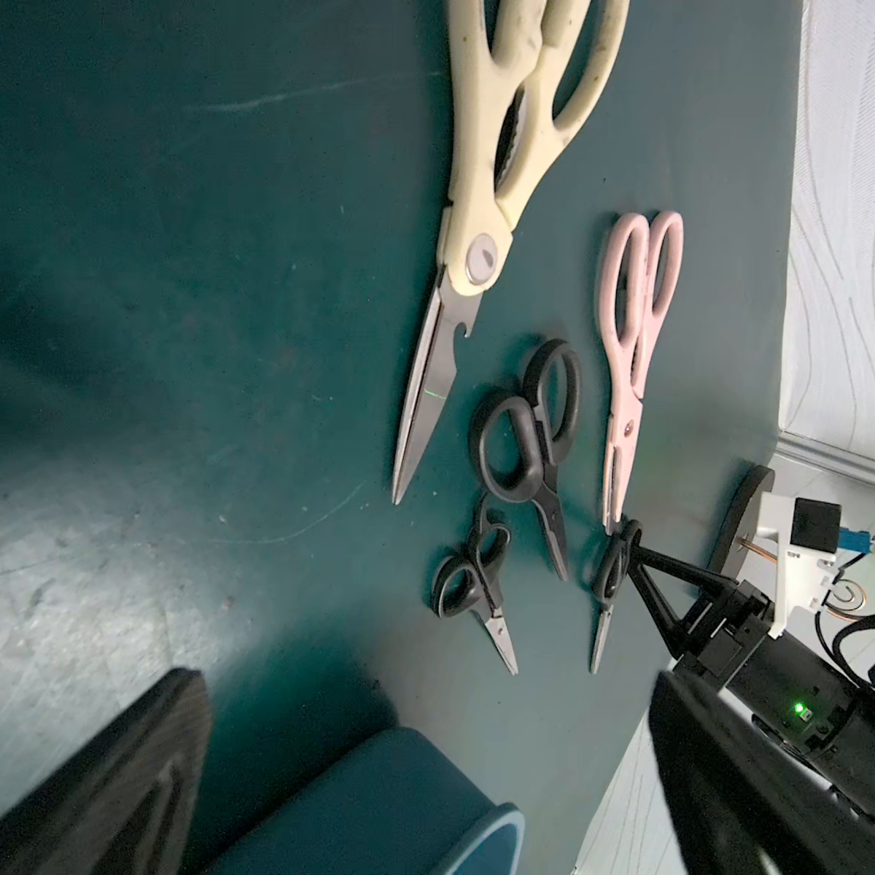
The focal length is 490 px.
the cream-handled scissors located at [504, 80] forward offset from the jaw tips along the gripper's pointing direction:
109 mm
lateral correction for the cream-handled scissors located at [504, 80]:
right
gap fingertips the black-handled scissors located at [542, 445]:
154 mm
